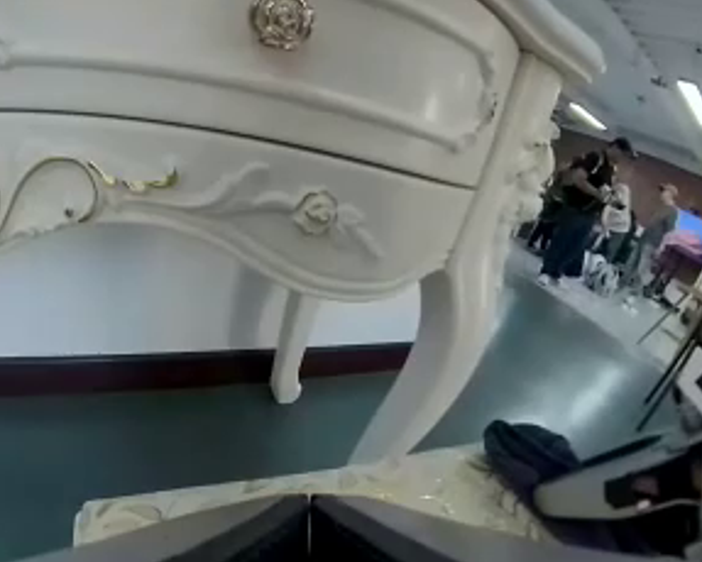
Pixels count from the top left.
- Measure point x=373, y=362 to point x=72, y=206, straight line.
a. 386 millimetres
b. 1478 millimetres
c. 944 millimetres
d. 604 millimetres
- c.
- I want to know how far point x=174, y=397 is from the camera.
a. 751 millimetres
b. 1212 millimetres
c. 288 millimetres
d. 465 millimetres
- a.
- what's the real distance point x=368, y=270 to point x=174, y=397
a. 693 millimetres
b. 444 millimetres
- a.
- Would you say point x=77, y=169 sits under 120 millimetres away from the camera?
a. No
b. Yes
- a.
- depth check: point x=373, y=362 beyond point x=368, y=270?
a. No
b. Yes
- b.
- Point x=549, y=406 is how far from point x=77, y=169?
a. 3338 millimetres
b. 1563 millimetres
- b.
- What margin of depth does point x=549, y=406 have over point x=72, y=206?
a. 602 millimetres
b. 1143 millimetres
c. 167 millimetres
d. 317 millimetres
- b.
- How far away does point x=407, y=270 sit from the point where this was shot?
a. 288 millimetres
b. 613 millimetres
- a.
